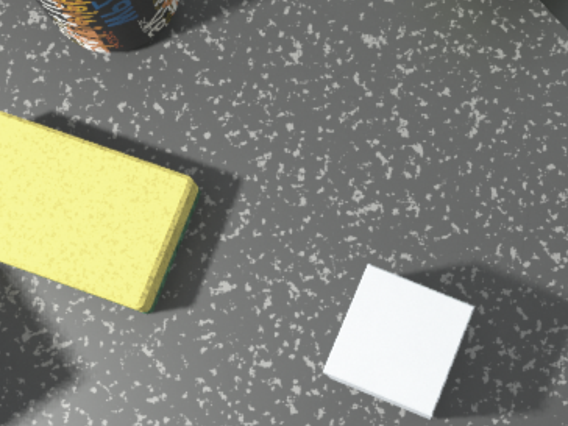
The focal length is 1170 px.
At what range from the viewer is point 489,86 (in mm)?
540

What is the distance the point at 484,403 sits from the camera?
51.3cm

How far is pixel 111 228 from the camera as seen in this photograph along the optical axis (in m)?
0.520

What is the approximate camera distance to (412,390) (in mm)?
470

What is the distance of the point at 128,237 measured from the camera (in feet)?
1.700

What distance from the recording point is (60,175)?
52.7 cm

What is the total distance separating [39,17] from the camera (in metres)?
0.569

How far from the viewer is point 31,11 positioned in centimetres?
57.0
